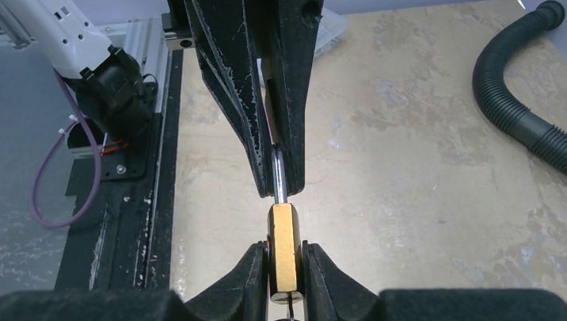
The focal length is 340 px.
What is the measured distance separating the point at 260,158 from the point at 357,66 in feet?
1.751

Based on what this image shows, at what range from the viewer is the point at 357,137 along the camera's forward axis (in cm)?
54.8

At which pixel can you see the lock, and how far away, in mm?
(283,232), 120 mm

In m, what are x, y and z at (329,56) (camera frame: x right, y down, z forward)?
(0.087, -0.196, 0.656)

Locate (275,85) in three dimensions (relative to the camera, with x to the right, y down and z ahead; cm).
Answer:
(-0.3, -3.1, 14.3)

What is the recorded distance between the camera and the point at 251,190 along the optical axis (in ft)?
1.662

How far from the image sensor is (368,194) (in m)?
0.491

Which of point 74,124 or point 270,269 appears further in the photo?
point 74,124

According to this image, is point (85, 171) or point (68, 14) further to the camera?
point (85, 171)

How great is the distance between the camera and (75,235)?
475 mm

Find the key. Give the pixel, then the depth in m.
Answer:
(291,307), 0.110 m

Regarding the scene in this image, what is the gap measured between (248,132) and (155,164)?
432mm

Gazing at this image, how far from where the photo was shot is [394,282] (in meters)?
0.420

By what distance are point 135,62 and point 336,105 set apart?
12.47 inches

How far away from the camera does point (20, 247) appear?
0.470 meters

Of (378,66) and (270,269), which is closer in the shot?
(270,269)

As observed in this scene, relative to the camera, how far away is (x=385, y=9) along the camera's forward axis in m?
0.738

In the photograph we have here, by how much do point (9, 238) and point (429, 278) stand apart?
56.9 centimetres

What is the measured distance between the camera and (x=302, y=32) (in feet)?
0.440
